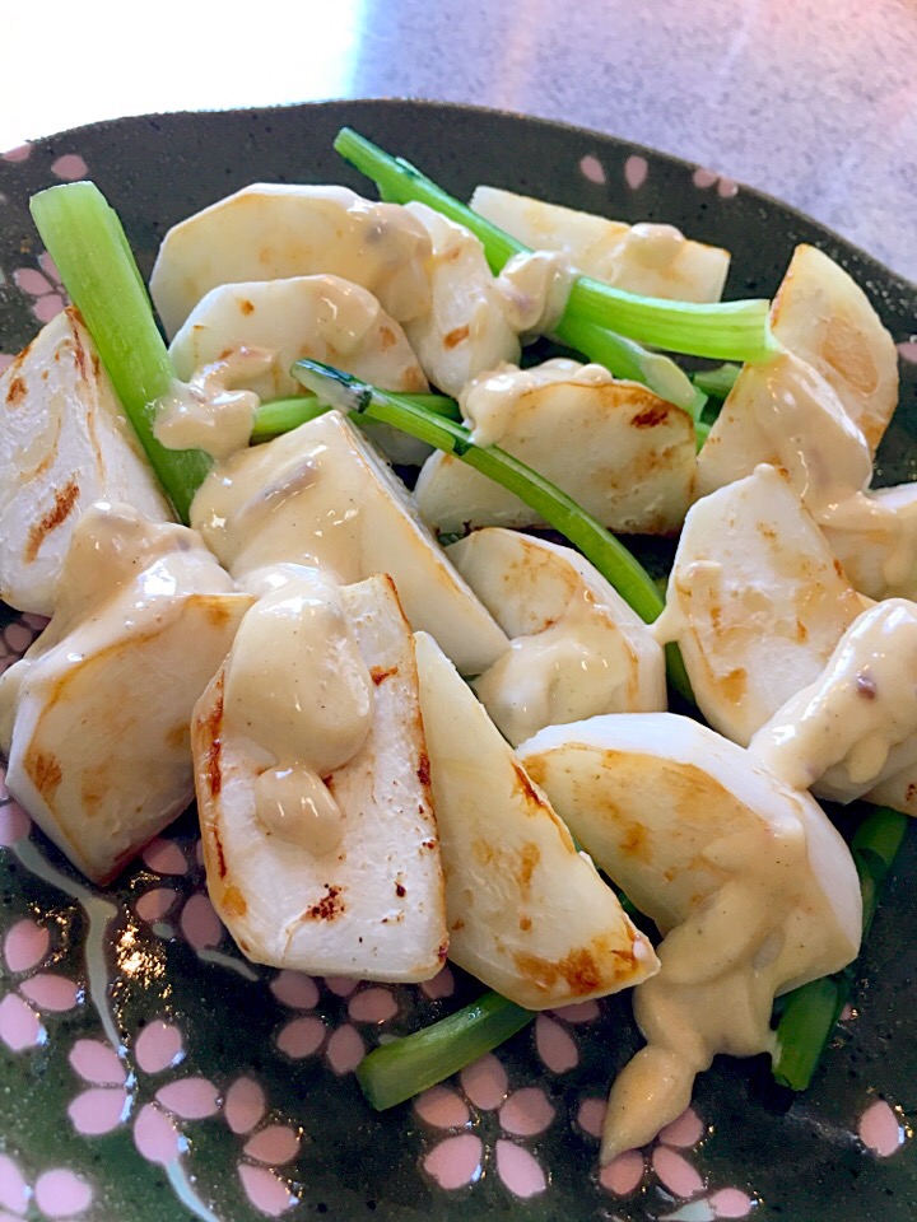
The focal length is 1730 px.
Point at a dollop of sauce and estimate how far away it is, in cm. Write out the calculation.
Pixel: (298, 704)
Endpoints: (291, 567), (303, 847)
Span in the image = √((303 - 291)² + (847 - 567)²) = 280 px
Physical span ≈ 3.6 cm
Depth = focal length · physical span / span in the image = 1730 · 3.6 / 280 = 22.2 cm
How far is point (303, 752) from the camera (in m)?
0.222
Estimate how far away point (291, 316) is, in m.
0.270
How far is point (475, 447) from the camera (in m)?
0.270
